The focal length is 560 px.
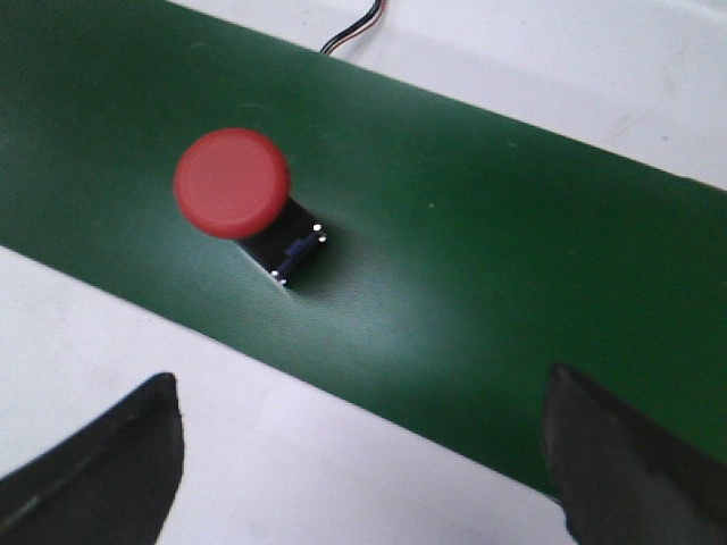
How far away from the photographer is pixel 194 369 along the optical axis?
309 millimetres

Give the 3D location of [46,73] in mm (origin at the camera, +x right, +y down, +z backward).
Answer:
(-156, -92, -280)

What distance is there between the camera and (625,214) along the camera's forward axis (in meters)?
0.245

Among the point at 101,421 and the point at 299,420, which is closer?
the point at 101,421

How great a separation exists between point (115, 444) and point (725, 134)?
0.353 meters

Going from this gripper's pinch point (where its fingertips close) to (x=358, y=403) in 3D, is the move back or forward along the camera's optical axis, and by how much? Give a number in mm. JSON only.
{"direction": "forward", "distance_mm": 117}

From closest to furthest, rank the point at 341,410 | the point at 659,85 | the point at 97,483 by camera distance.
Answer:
the point at 97,483 → the point at 341,410 → the point at 659,85

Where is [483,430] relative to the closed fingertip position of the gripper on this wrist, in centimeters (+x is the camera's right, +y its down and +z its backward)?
(4.7, 3.8, -11.1)

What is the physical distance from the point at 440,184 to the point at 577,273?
0.232 feet

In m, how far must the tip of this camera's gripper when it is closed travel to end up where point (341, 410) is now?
0.189

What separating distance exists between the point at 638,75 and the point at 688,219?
0.430ft

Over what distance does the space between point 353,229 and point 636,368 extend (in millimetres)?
131

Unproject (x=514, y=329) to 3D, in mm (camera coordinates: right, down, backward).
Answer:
(65, 30, -237)

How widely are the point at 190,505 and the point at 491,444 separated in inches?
6.48

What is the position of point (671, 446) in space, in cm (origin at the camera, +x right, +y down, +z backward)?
(4.5, 2.7, -8.2)

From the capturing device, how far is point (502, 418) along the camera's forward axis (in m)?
0.229

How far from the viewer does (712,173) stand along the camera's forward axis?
1.030 ft

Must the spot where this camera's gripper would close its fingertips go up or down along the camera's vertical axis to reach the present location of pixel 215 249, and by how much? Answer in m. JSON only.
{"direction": "up", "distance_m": 0.036}

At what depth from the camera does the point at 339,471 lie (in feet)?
0.955

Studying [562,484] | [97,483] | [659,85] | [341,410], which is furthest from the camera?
[659,85]

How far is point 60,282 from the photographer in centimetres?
32.5

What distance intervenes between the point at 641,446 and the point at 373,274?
0.170 metres

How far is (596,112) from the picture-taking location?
328 mm

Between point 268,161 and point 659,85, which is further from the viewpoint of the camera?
point 659,85

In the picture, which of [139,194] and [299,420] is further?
[299,420]

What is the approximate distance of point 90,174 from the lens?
10.46 inches

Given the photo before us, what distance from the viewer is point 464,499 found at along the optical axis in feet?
0.932
